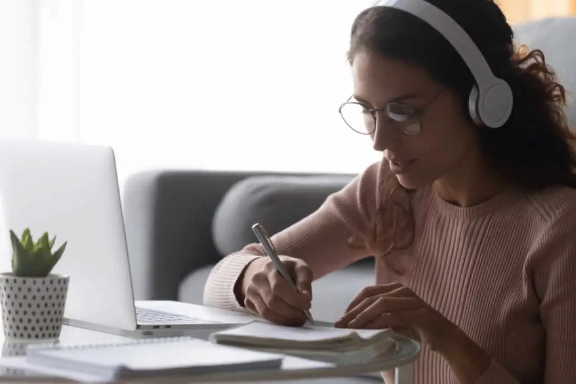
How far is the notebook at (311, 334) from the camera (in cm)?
249.2
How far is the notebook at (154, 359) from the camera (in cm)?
235.6
